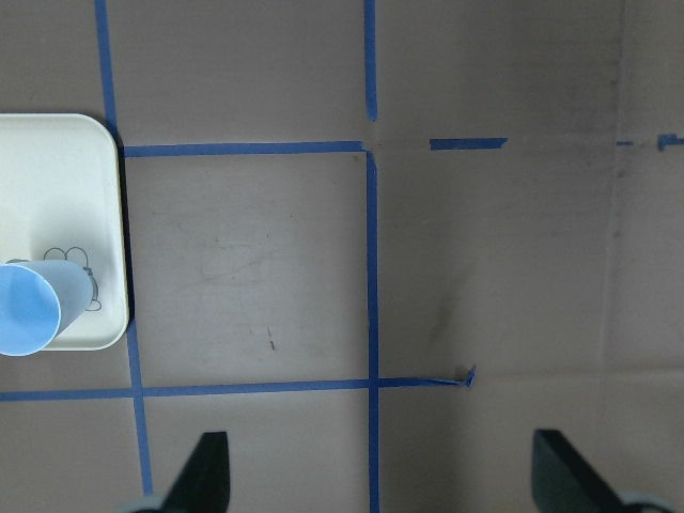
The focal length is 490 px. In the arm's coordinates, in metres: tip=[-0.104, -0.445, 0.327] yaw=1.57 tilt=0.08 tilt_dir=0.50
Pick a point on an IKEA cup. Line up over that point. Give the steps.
IKEA cup: at (60, 296)
Going straight down, the gripper lands at: (345, 259)
Gap right in the image ≈ -0.236 m
Gap up in the image ≈ -0.013 m
Image right, in the arm's axes = (cos(yaw), sin(yaw)) = (cos(1.57), sin(1.57)) = (0.001, 1.000)
Image up, in the arm's axes = (-sin(yaw), cos(yaw)) = (-1.000, 0.001)
Move = gap right × image right + gap up × image up = -0.236 × (0.001, 1.000) + (-0.013) × (-1.000, 0.001) = (0.013, -0.236) m
New position = tip + move = (-0.104, -0.445) + (0.013, -0.236) = (-0.091, -0.681) m
Distance to move = √(0.013² + (-0.236)²) = 0.236 m
Lined up before the move (within 0.02 m)? 0.236 ≥ 0.02, so no
